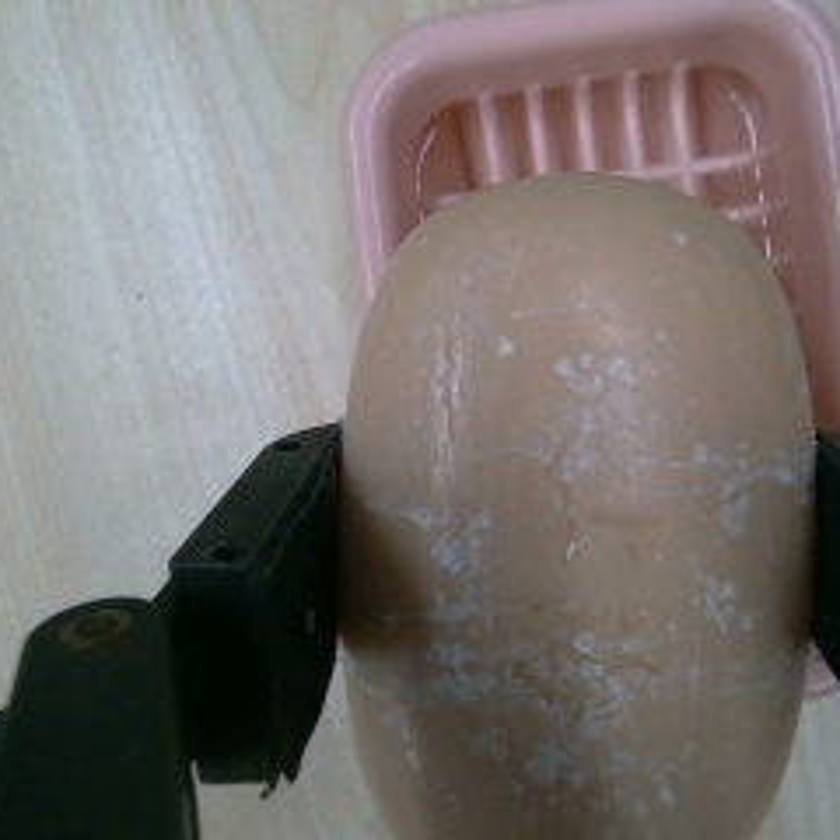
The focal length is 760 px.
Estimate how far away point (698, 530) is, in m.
0.073
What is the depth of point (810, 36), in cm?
12.2
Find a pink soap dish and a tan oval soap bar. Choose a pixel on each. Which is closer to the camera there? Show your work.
Pink soap dish: pixel (684, 96), depth ≈ 13.0 cm
Tan oval soap bar: pixel (575, 439), depth ≈ 7.2 cm
Depths: 7.2 < 13.0
Answer: tan oval soap bar
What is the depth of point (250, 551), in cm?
6.5
